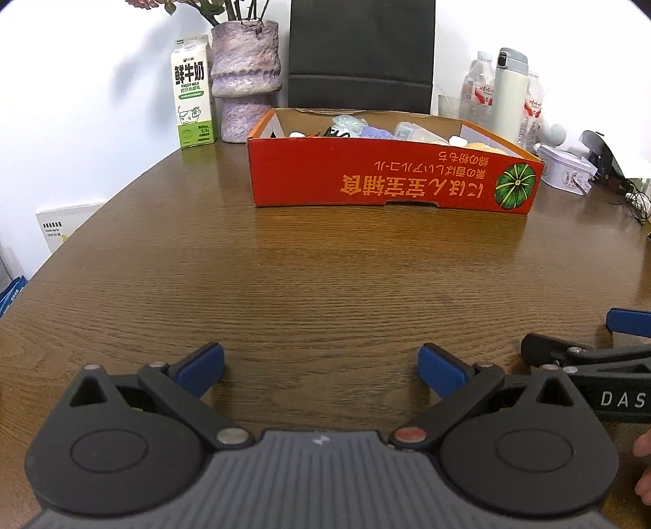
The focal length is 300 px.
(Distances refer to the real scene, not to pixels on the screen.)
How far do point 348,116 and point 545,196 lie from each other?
328mm

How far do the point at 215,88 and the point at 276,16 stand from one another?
0.207 m

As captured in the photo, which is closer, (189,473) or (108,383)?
(189,473)

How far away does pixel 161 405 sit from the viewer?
2.79 inches

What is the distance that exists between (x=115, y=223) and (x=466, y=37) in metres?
0.705

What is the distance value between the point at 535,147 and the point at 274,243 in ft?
2.183

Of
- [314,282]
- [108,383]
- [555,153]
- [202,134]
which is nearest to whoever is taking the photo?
[108,383]

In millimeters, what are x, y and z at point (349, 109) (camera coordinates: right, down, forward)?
(40, -256, 428)

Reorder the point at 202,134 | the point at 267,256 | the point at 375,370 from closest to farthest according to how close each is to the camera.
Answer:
the point at 375,370 < the point at 267,256 < the point at 202,134

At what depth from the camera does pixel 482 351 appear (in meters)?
0.156

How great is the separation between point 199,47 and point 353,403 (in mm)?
603

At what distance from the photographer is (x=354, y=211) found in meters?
0.286

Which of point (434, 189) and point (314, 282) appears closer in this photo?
point (314, 282)

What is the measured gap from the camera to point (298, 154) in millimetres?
255

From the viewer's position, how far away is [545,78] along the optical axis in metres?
0.454

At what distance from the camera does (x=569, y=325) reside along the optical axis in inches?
6.58

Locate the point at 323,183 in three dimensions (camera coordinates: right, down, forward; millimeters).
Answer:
(-1, -83, 275)

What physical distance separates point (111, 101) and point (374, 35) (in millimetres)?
633

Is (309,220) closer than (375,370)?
No

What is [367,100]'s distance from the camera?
1.514ft

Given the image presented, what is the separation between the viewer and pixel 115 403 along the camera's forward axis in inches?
2.40

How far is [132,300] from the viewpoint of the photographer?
0.185 metres

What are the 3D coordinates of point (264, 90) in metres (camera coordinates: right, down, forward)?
(-0.103, -0.316, 0.452)
